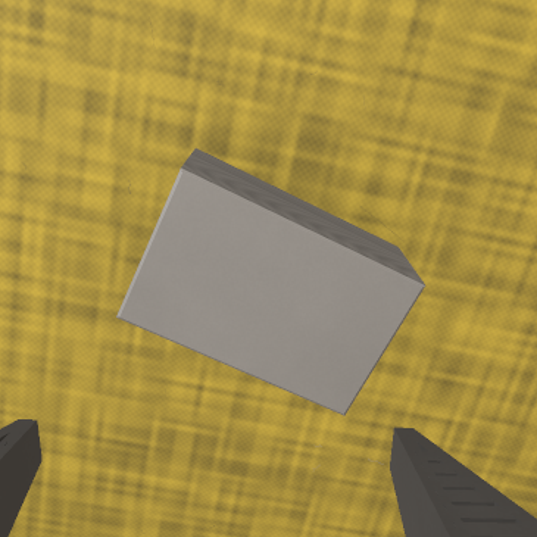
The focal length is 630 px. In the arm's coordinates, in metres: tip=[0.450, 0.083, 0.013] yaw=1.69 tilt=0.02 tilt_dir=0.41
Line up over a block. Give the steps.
Block: pixel (269, 284)
Spot straight below the gripper: (231, 314)
Offset right in the image: about 0.012 m
Offset up in the image: about 0.026 m
Image right, in the arm's axes = (cos(yaw), sin(yaw)) = (cos(1.69), sin(1.69)) = (-0.119, 0.993)
Image up, in the arm's axes = (-sin(yaw), cos(yaw)) = (-0.993, -0.119)
Move = offset right * image right + offset up * image up = 0.012 * (-0.119, 0.993) + 0.026 * (-0.993, -0.119) = (-0.027, 0.009) m
Target = tip + move = (0.450, 0.083) + (-0.027, 0.009) = (0.423, 0.092) m
Length of the move = sqrt((-0.027)^2 + 0.009^2) = 0.028 m
Lined up before moving (within 0.02 m)? 0.028 >= 0.02, so no
